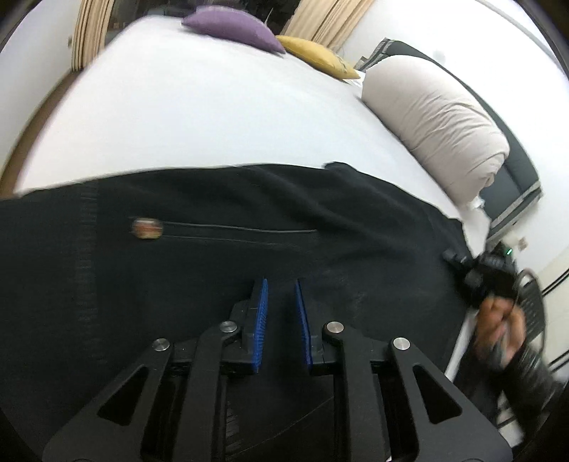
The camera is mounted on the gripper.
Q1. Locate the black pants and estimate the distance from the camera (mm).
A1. x=213, y=269, 113 mm

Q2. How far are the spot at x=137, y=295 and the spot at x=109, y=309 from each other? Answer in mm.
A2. approximately 18 mm

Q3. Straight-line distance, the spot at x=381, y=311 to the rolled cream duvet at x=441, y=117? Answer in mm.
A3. approximately 730 mm

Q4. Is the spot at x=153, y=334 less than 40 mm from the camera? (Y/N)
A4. N

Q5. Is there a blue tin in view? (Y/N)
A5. N

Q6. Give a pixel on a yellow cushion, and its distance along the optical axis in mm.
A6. x=313, y=55, 889 mm

